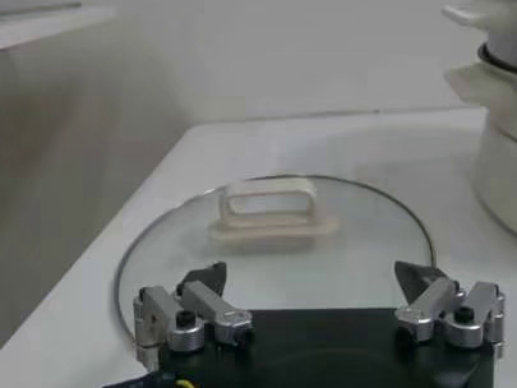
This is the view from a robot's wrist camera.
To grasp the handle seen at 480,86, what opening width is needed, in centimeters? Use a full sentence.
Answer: To fit around the handle seen at 480,86, the fingers should spread 3.0 centimeters.
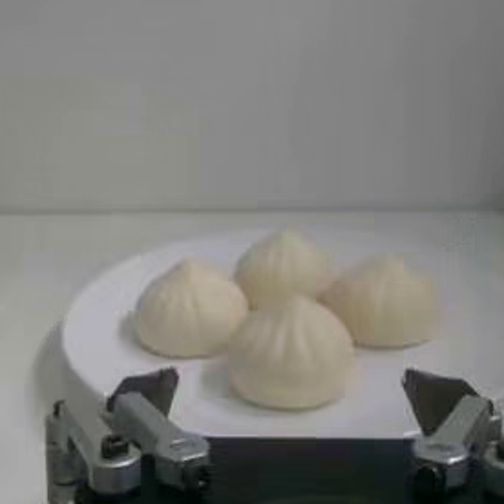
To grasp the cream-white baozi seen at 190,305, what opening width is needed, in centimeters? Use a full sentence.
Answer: To fit around the cream-white baozi seen at 190,305, the fingers should spread 7.0 centimeters.
